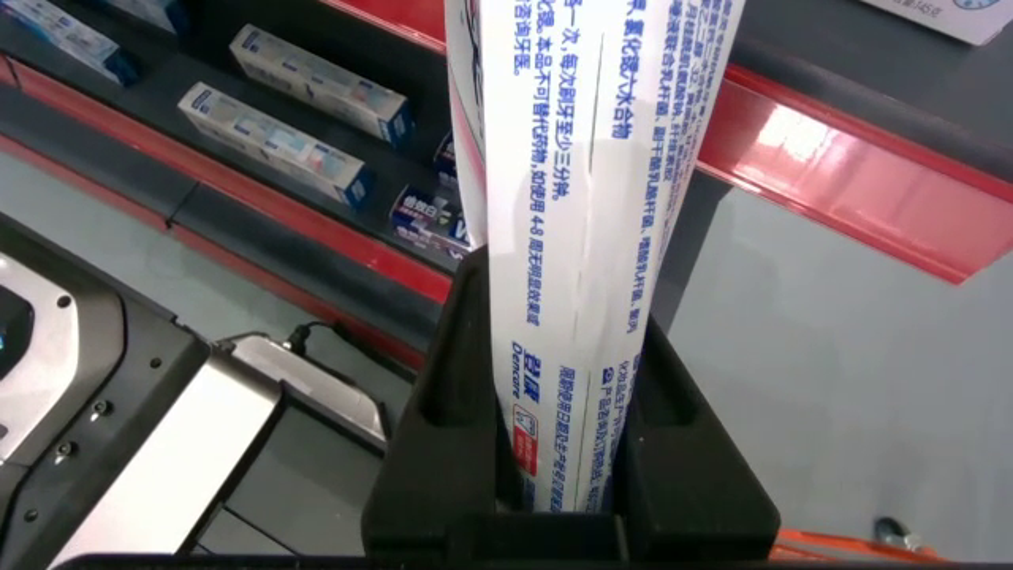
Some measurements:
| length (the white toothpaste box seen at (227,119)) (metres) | 0.24 |
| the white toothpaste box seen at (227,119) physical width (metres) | 0.05 |
